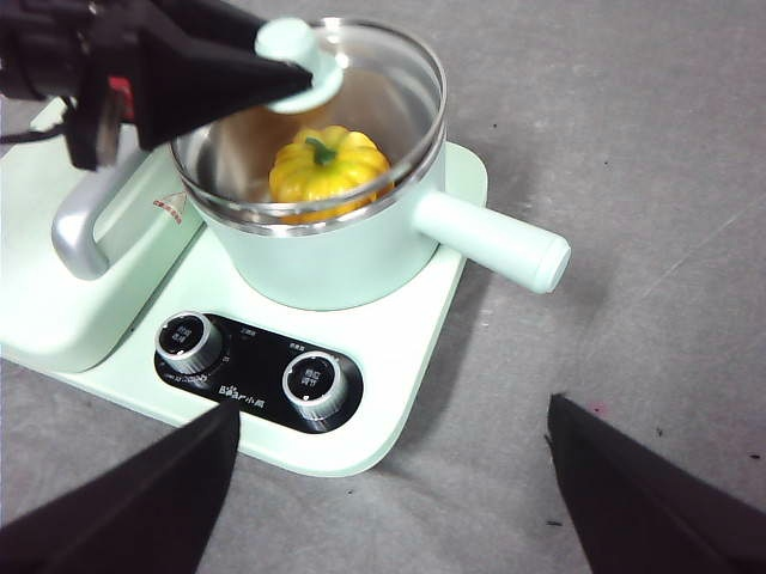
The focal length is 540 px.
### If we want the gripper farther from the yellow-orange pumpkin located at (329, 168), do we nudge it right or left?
right

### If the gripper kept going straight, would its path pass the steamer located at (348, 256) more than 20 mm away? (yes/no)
yes

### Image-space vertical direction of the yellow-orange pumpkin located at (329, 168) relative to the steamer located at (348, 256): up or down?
up

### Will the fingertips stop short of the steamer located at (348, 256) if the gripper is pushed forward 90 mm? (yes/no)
yes

